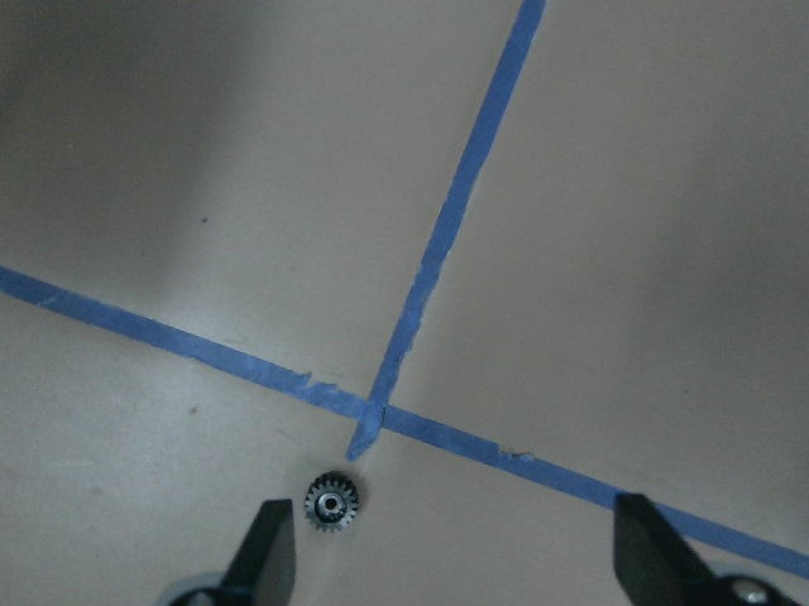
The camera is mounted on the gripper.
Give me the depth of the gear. The gear appears at a camera distance of 244 mm.
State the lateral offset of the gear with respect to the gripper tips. For the fingers to line up with the gear, the hand should shift 43 mm left.
